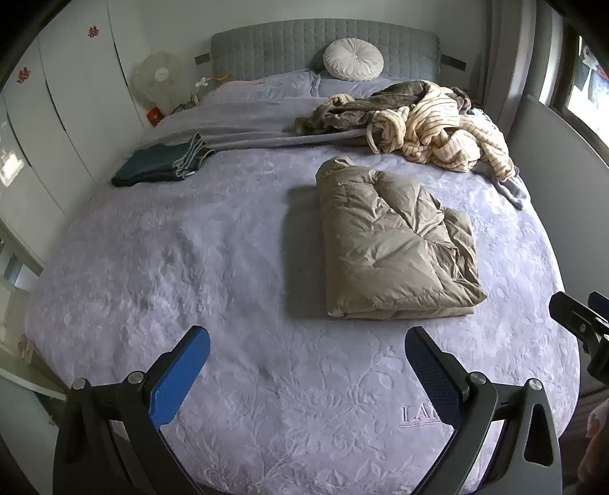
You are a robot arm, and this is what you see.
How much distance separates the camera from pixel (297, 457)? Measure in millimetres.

239mm

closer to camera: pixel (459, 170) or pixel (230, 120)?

pixel (459, 170)

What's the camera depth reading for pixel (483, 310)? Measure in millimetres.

360mm

